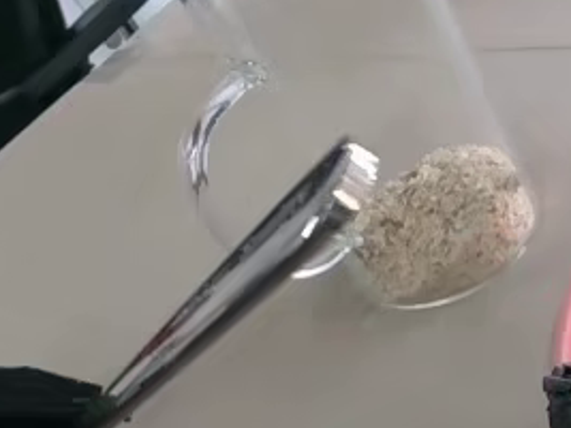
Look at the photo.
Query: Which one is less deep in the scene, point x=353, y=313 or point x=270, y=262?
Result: point x=270, y=262
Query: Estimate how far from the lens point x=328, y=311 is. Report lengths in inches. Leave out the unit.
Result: 11.0
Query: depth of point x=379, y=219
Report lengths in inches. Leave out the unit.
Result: 10.0
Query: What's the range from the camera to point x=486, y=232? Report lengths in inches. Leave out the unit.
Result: 10.2
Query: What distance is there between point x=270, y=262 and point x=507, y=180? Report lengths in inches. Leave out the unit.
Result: 5.9
